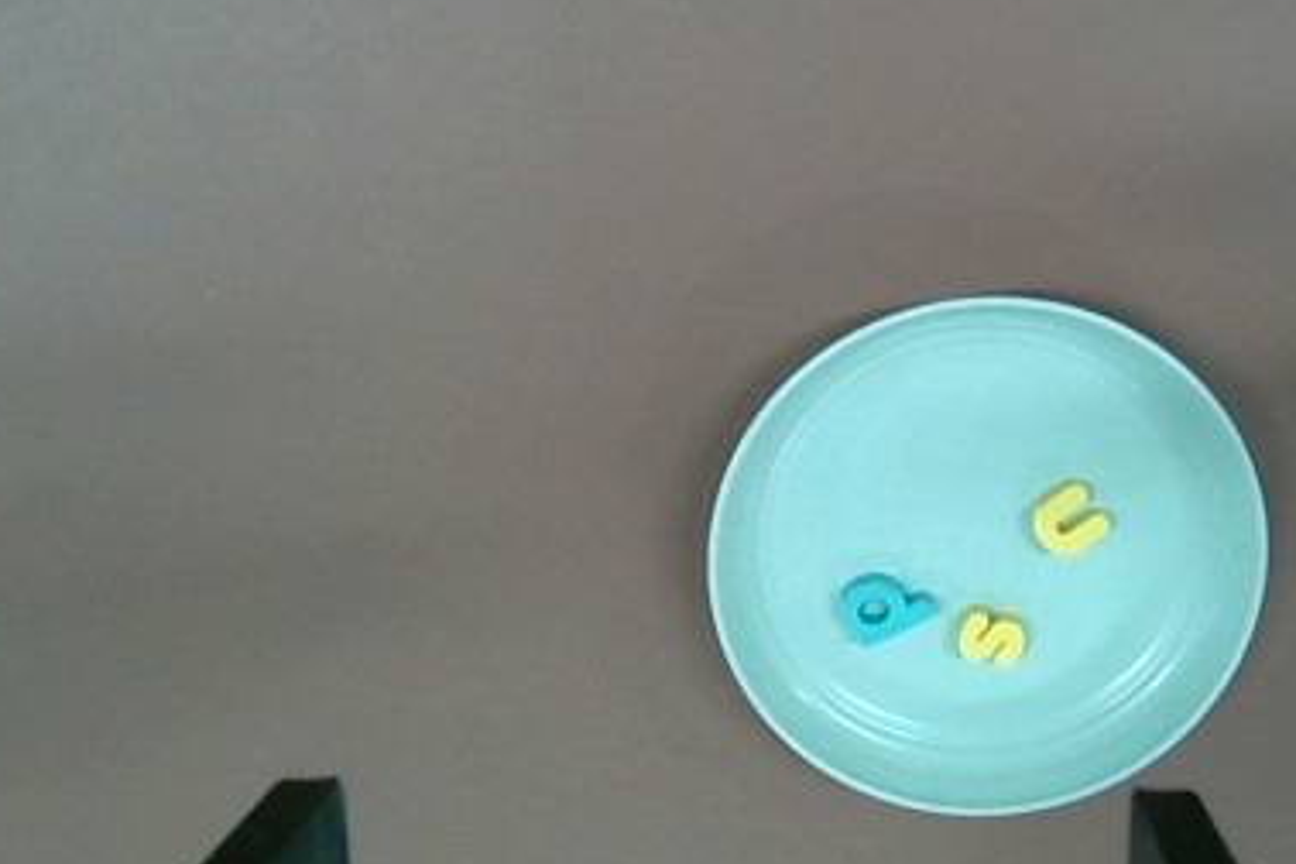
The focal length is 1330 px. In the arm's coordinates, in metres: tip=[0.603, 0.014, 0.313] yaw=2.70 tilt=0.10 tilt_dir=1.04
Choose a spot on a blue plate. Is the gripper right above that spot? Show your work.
Blue plate: at (903, 457)
Going straight down, the gripper lands at: (806, 310)
Gap right in the image ≈ 0.034 m
Gap up in the image ≈ -0.054 m
Image right, in the arm's axes = (cos(yaw), sin(yaw)) = (cos(2.70), sin(2.70)) = (-0.904, 0.427)
Image up, in the arm's axes = (-sin(yaw), cos(yaw)) = (-0.427, -0.904)
Move = gap right · image right + gap up · image up = 0.034 · (-0.904, 0.427) + (-0.054) · (-0.427, -0.904) = (-0.008, 0.063) m
Target = tip + move = (0.603, 0.014) + (-0.008, 0.063) = (0.595, 0.077) m
Distance to move = √((-0.008)² + 0.063²) = 0.064 m
Lined up (within 0.02 m)? 0.064 ≥ 0.02, so no
